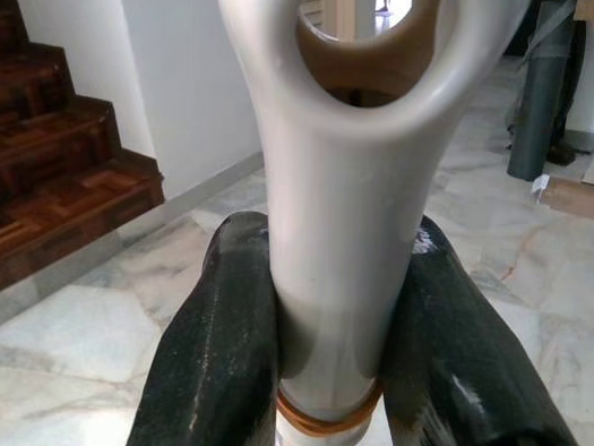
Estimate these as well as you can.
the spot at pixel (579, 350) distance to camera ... 103.4 centimetres
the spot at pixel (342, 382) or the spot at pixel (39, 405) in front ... the spot at pixel (342, 382)
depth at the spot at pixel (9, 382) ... 104.0 centimetres
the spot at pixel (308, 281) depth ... 6.5 centimetres
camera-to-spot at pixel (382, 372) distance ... 8.2 centimetres
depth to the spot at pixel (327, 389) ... 8.3 centimetres
